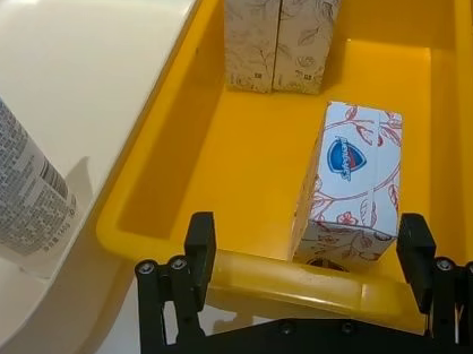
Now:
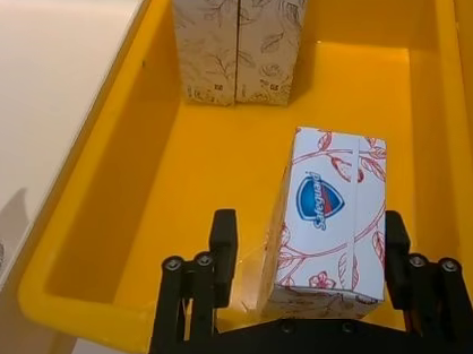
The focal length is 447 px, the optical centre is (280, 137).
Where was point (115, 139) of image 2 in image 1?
[173, 112]
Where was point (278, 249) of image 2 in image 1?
[312, 194]
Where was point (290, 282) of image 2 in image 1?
[321, 218]
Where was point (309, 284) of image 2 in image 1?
[337, 220]
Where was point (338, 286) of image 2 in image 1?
[360, 223]
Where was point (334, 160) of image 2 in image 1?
[358, 127]
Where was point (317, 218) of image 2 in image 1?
[344, 172]
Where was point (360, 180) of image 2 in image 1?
[380, 144]
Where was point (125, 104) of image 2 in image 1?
[181, 83]
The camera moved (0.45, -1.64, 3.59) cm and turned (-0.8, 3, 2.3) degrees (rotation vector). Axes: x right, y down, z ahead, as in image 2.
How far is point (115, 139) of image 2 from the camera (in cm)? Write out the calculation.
Same point in image 1: (173, 112)
Lens distortion: small
Corrected for the turn = (173, 112) rotated by (0.8, -3, -2.3) degrees = (147, 110)
Parallax in x = 147 - 115 = 32 px
Pixels from centre = 147 - 280 = -133 px
Depth = (focal length * move right - pixels from centre * move ahead) / parallax = (447 * 0.45 - (-133) * 3.59) / 32 = (201.15 - (-477.47)) / 32 = 678.62 / 32 = 21.2 cm
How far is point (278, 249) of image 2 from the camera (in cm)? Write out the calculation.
Same point in image 1: (312, 194)
Lens distortion: small
Corrected for the turn = (312, 194) rotated by (0.8, -3, -2.3) degrees = (291, 187)
Parallax in y = 187 - 249 = -62 px
Pixels from centre = 187 - 137 = 50 px
Depth = (focal length * move down - pixels from centre * move ahead) / parallax = (447 * (-1.64) - 50 * 3.59) / (-62) = (-733.08 - 179.5) / (-62) = -912.58 / (-62) = 14.7 cm
